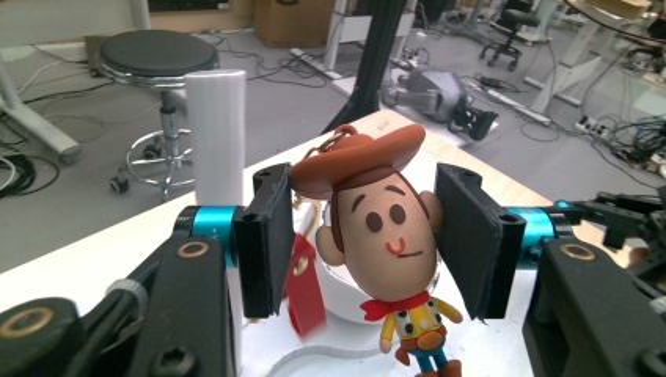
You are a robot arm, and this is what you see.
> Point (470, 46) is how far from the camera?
The depth is 3.465 m.
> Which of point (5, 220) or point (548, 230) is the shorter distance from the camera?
Point (548, 230) is nearer.
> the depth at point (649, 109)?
Depth: 2.682 m.
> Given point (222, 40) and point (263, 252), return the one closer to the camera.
Point (263, 252) is nearer the lens.
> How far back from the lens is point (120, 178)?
Looks like 1.180 m.
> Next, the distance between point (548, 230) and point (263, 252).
The distance is about 0.069 m.
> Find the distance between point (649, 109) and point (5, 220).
Best guess: 3.943 m.
